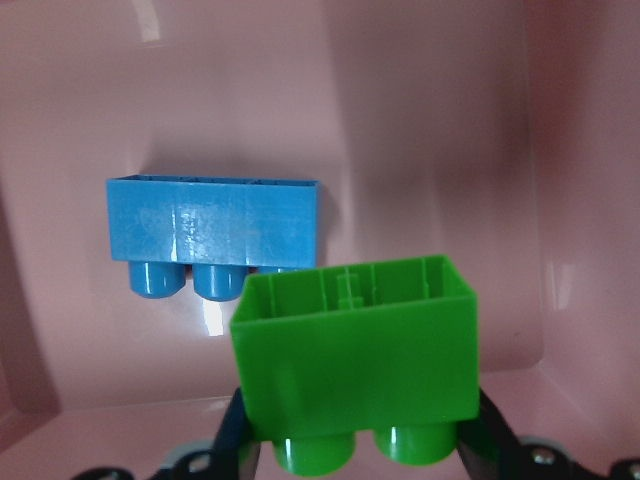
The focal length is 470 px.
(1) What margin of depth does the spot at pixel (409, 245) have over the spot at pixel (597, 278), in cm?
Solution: 5.2cm
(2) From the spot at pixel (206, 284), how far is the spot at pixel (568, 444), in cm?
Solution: 17.1cm
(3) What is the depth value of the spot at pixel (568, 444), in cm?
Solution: 18.9cm
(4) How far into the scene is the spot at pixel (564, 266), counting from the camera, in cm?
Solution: 21.6cm
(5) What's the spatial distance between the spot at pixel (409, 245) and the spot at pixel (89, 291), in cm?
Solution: 17.6cm
